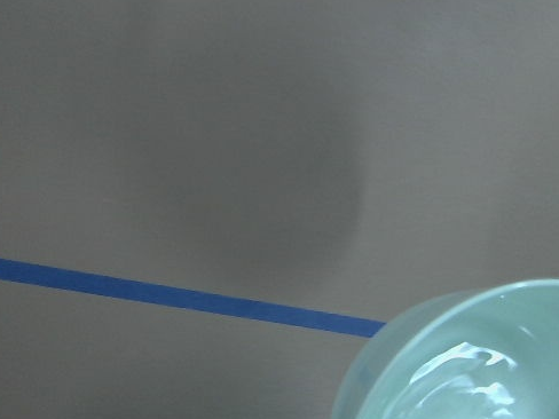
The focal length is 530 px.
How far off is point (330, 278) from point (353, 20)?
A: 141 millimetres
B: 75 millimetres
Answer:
A
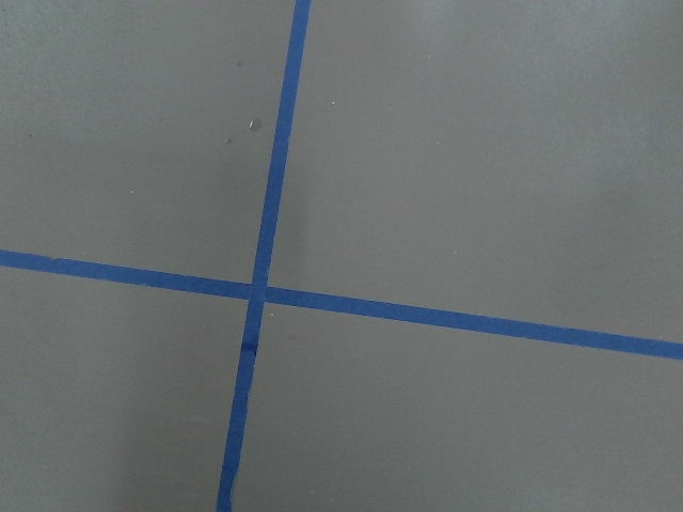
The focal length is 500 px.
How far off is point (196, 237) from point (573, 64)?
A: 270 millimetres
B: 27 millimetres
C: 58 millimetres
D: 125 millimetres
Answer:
A
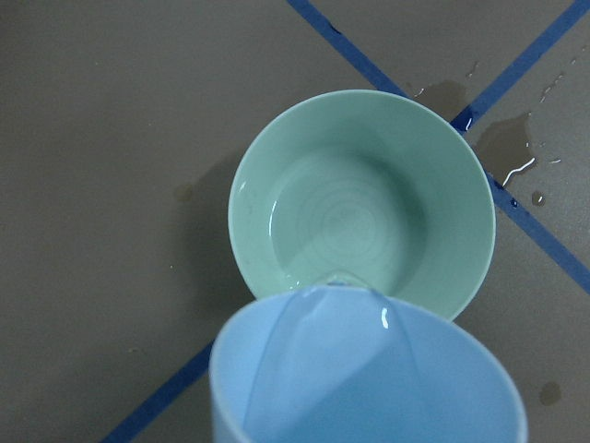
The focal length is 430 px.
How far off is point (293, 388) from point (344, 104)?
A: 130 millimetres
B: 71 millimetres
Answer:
A
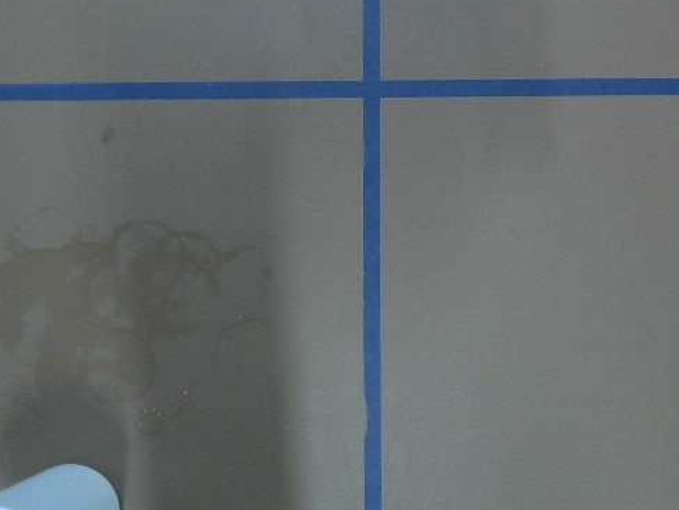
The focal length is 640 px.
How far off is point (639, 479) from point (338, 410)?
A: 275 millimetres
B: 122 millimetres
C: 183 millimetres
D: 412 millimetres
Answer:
C
